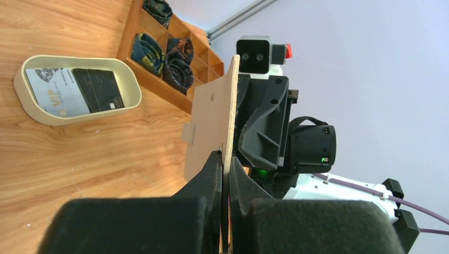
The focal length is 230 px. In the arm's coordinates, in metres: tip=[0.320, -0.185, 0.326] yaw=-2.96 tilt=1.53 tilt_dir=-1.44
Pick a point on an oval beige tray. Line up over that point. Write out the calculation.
Oval beige tray: pixel (41, 61)
Where the gripper would land: (40, 223)
Gap right in the picture ≈ -0.107 m
Gap up in the picture ≈ 0.209 m
Picture right, in the arm's axes = (cos(yaw), sin(yaw)) = (cos(-2.96), sin(-2.96)) = (-0.984, -0.181)
Picture up, in the arm's axes = (-sin(yaw), cos(yaw)) = (0.181, -0.984)
Move = gap right × picture right + gap up × picture up = -0.107 × (-0.984, -0.181) + 0.209 × (0.181, -0.984) = (0.143, -0.186) m
Goal = tip + move = (0.320, -0.185) + (0.143, -0.186) = (0.463, -0.371) m
Length of the move = √(0.143² + (-0.186)²) = 0.235 m
Already lined up (within 0.02 m)? 0.235 ≥ 0.02, so no
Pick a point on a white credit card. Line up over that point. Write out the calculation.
White credit card: pixel (58, 95)
Where the gripper would land: (40, 223)
Gap right in the picture ≈ -0.063 m, after correcting for the viewing angle (in raw pixels, the point is right of the landing spot)
Gap up in the picture ≈ 0.180 m
Picture right, in the arm's axes = (cos(yaw), sin(yaw)) = (cos(-2.96), sin(-2.96)) = (-0.984, -0.181)
Picture up, in the arm's axes = (-sin(yaw), cos(yaw)) = (0.181, -0.984)
Move = gap right × picture right + gap up × picture up = -0.063 × (-0.984, -0.181) + 0.180 × (0.181, -0.984) = (0.095, -0.166) m
Goal = tip + move = (0.320, -0.185) + (0.095, -0.166) = (0.415, -0.351) m
Length of the move = √(0.095² + (-0.166)²) = 0.191 m
Already lined up (within 0.02 m)? 0.191 ≥ 0.02, so no
